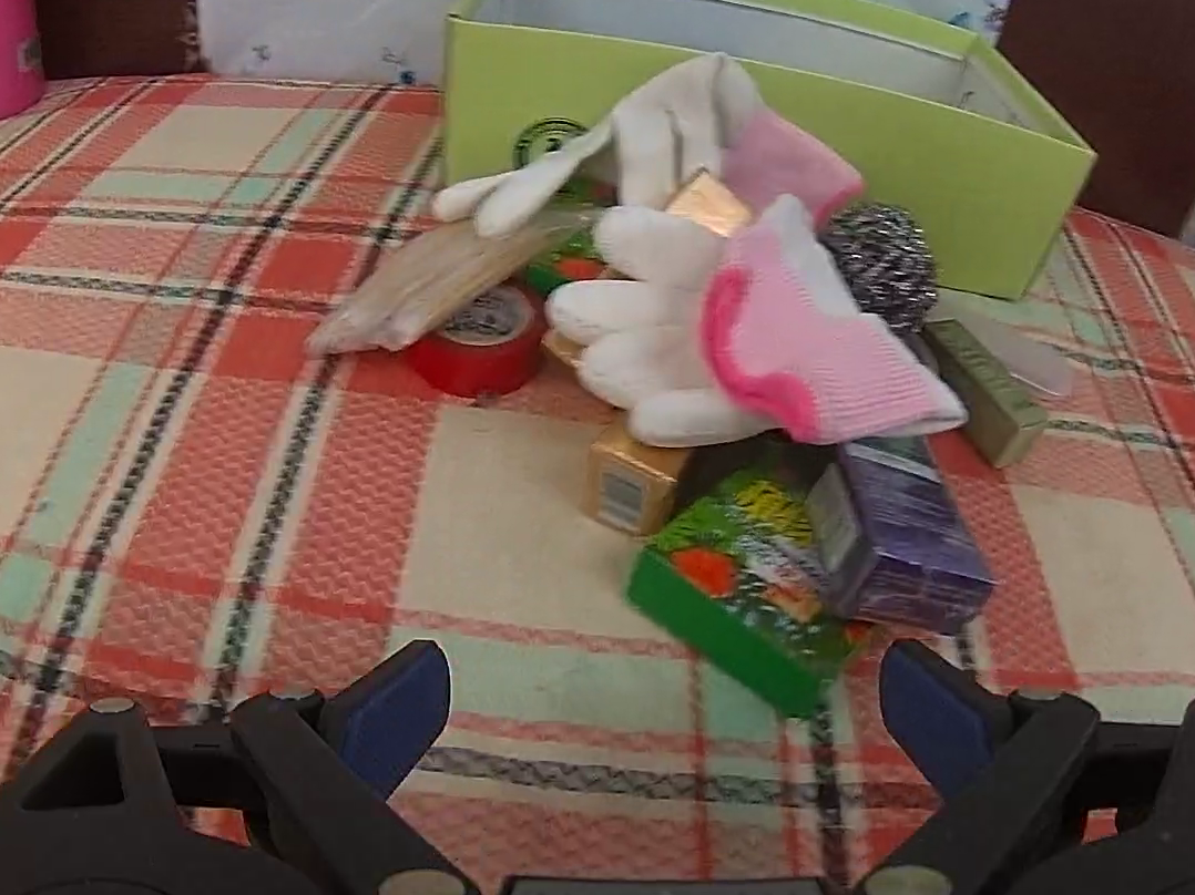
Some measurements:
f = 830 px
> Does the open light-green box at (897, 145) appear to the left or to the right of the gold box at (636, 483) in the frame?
right
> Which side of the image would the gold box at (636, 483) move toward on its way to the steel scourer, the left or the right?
right
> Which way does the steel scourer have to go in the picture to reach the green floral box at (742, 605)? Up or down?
down
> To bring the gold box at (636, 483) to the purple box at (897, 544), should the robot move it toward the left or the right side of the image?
right
